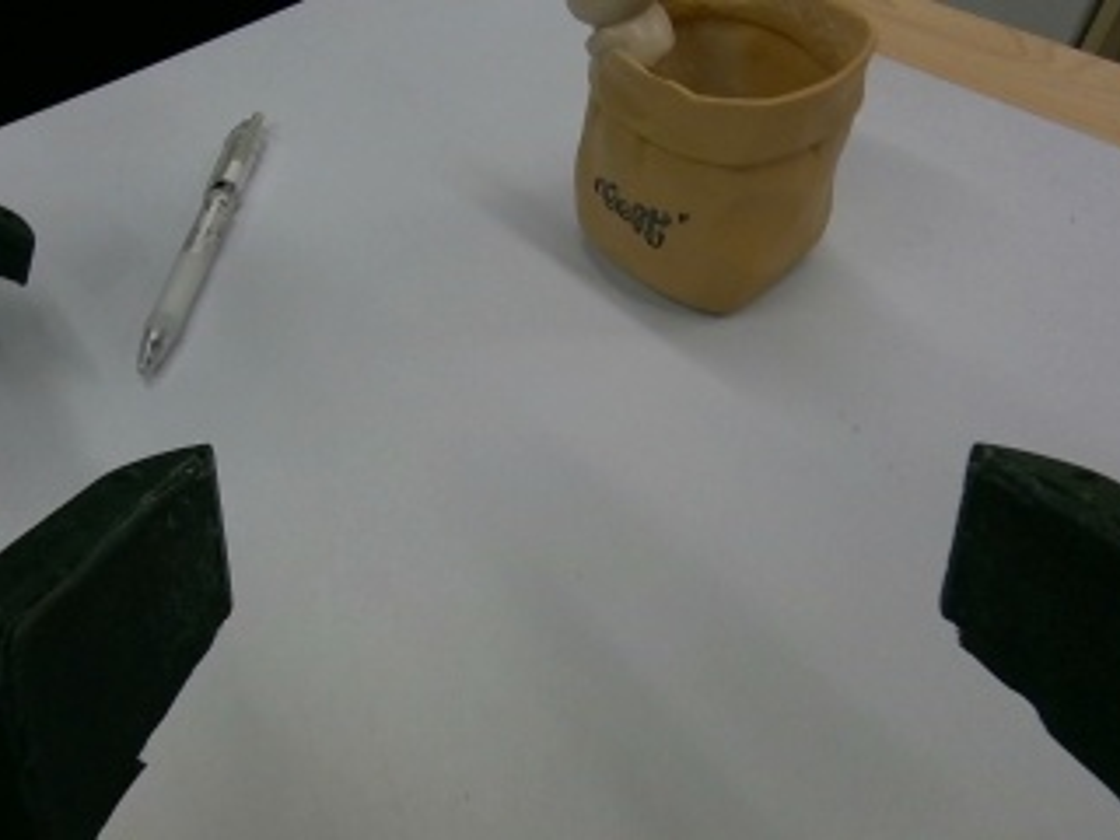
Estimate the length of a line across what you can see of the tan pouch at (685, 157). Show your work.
Real span ≈ 7.7 cm
Endpoints: (579, 157), (838, 157)
Span in pixels = 838 - 579 = 259 px
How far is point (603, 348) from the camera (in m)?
0.247
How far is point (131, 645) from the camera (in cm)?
7.2
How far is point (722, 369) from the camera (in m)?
0.237
